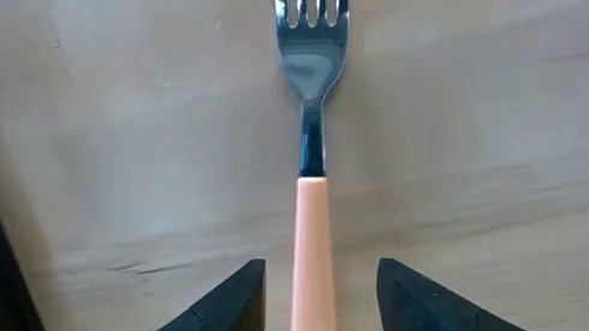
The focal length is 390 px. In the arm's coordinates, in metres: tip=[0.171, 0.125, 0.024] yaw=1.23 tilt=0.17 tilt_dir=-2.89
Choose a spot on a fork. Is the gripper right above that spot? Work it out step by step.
Fork: pixel (310, 40)
Going straight down, the gripper lands at: (328, 248)
Error right in the picture ≈ -0.007 m
Error up in the picture ≈ 0.070 m
Picture right, in the arm's axes = (cos(yaw), sin(yaw)) = (cos(1.23), sin(1.23)) = (0.334, 0.942)
Picture up, in the arm's axes = (-sin(yaw), cos(yaw)) = (-0.942, 0.334)
Move = error right × picture right + error up × picture up = -0.007 × (0.334, 0.942) + 0.070 × (-0.942, 0.334) = (-0.068, 0.017) m
New position = tip + move = (0.171, 0.125) + (-0.068, 0.017) = (0.103, 0.142) m
Distance to move = √((-0.068)² + 0.017²) = 0.070 m
Lined up (within 0.02 m)? 0.070 ≥ 0.02, so no
